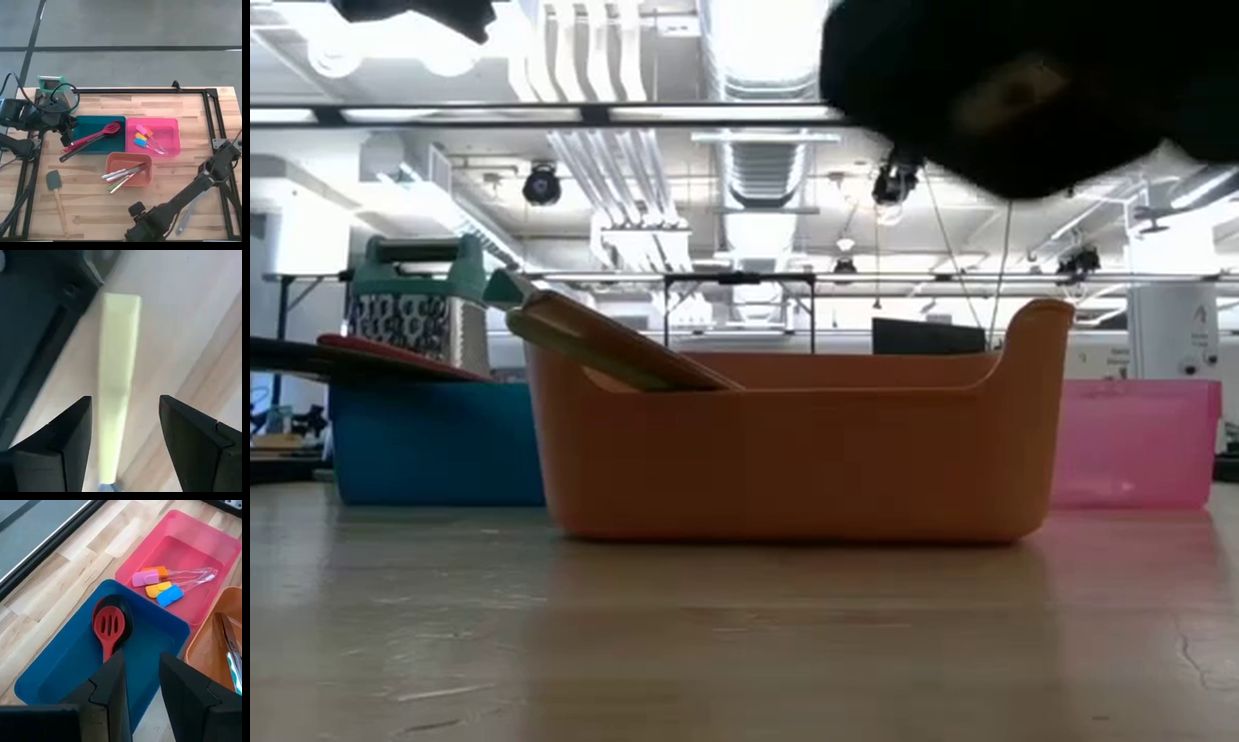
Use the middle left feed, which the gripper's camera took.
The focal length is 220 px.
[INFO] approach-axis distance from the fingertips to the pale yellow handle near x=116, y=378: 19 mm.
